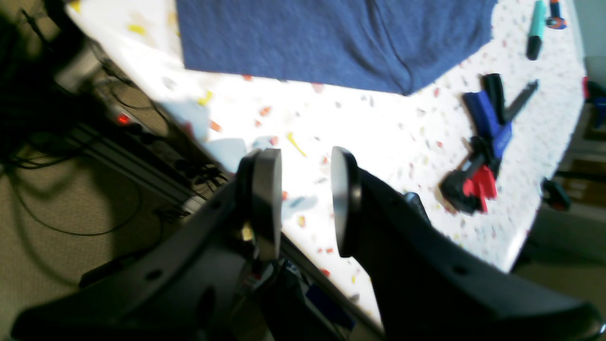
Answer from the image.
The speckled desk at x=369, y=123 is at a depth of 26.3 cm.
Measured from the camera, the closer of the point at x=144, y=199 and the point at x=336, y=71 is the point at x=336, y=71.
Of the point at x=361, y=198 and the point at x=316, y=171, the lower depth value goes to the point at x=361, y=198.
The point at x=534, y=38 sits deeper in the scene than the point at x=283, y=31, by 20.8 cm.
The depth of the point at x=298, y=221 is 23.3 cm.
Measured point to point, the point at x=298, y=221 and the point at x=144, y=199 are 82.4 cm apart.
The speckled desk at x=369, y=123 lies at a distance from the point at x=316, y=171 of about 7.8 cm.
